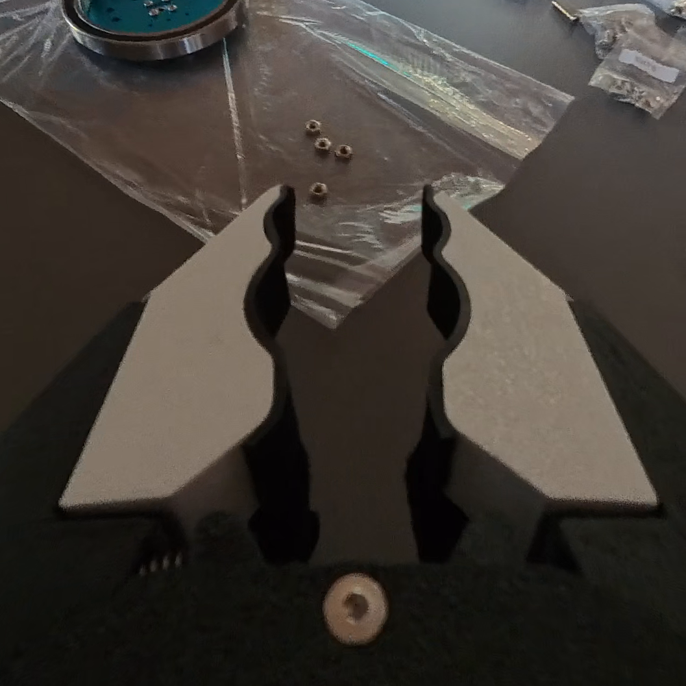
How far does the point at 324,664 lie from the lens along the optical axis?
52mm

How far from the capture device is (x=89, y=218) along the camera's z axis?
0.697 ft

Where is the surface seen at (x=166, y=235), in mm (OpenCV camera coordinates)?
(-70, -46, 208)

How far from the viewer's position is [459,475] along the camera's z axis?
2.95 inches

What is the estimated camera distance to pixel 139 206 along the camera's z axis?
0.214 metres

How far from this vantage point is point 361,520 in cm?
16.7

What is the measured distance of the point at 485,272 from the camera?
0.099 metres

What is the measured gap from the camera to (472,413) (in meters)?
0.076

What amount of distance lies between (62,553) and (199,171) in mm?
188

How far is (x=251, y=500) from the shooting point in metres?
0.078

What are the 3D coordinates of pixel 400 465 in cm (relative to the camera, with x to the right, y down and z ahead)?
(1.9, 3.5, 17.3)

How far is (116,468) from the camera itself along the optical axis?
2.83 inches

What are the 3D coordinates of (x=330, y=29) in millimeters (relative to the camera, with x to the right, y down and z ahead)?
(-7, -174, 260)
